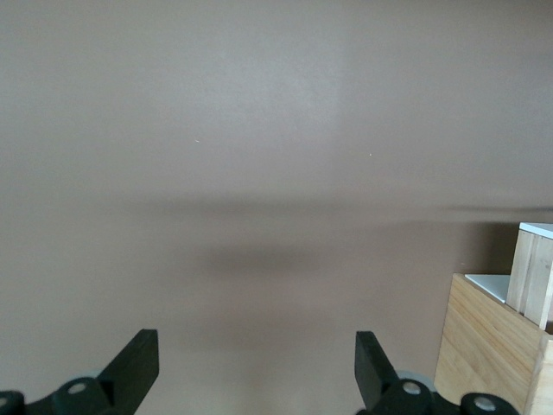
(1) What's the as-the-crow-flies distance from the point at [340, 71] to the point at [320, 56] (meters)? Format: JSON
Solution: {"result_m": 0.037}
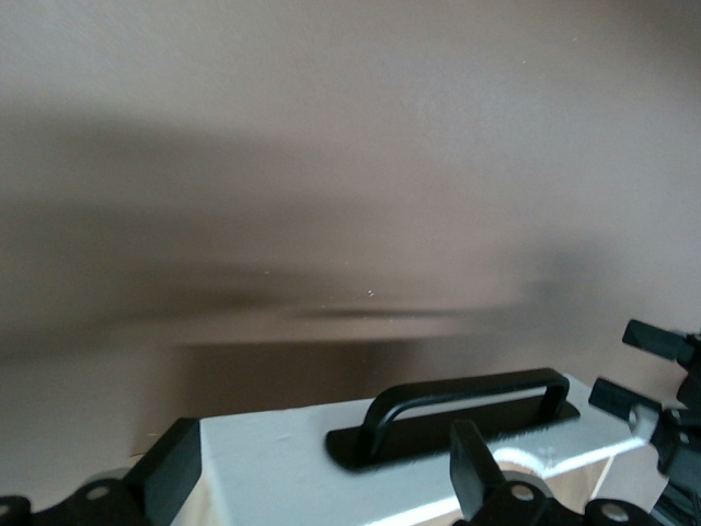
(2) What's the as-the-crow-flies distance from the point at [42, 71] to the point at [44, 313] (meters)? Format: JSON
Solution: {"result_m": 0.140}
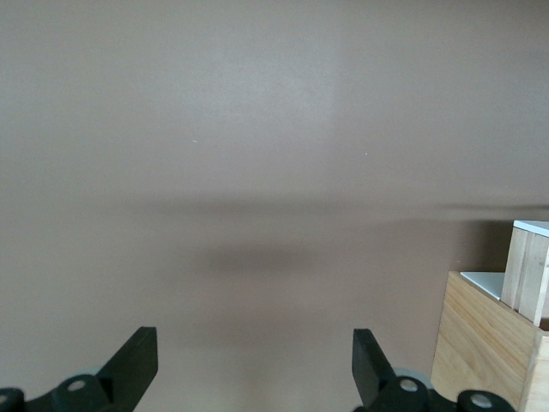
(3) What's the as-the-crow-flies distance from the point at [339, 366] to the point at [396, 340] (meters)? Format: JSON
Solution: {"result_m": 0.120}
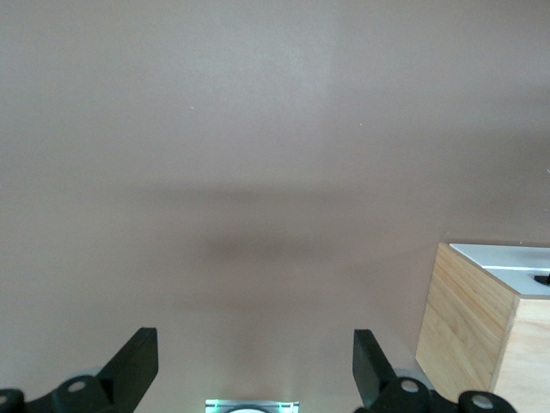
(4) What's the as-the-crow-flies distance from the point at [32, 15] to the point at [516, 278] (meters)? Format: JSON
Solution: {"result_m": 0.801}
